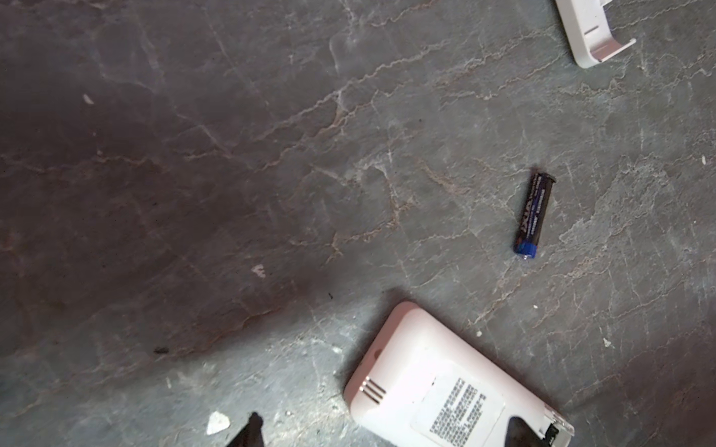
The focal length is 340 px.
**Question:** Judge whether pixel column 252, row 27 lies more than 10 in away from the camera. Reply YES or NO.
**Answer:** NO

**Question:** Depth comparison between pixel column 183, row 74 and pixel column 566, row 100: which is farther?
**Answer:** Pixel column 566, row 100

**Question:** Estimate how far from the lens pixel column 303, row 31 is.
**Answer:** Roughly 5.9 in

